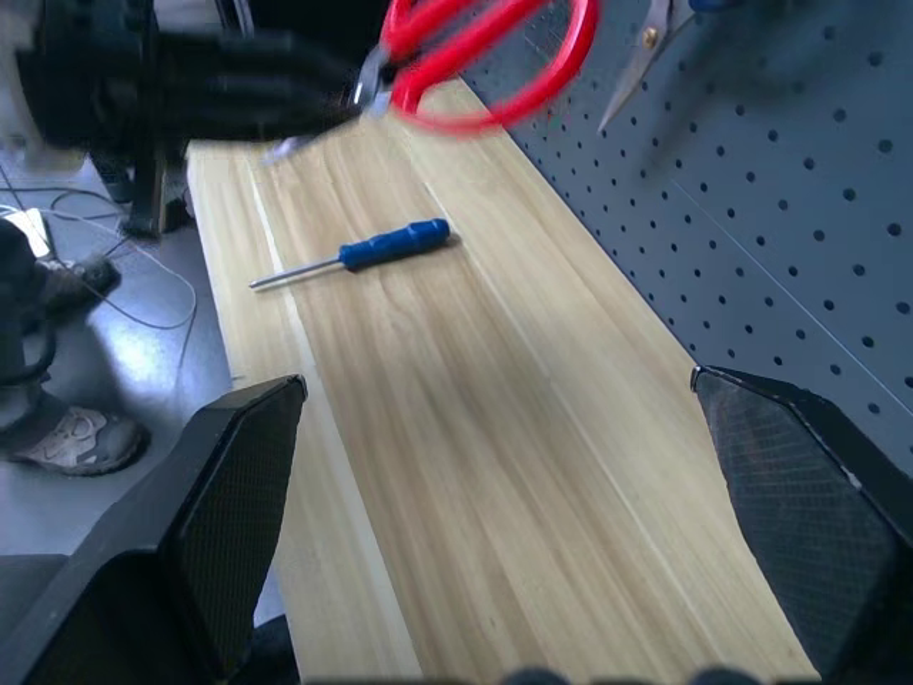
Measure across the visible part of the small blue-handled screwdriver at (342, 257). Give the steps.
True size ≈ 15.3 cm
Edge pixels: (250, 282), (449, 229)
Apparent size = sqrt((449 - 250)^2 + (282 - 229)^2) = 206 px
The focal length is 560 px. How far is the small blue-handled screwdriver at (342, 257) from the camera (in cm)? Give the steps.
Distance = focal length * true size / apparent size = 560 * 15.3 / 206 = 41.6 cm
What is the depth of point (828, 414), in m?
0.075
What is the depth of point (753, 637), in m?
0.279
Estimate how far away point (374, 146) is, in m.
0.519
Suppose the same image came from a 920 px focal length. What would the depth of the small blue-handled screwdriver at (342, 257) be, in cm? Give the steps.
Distance = focal length * true size / apparent size = 920 * 15.3 / 206 = 68.3 cm
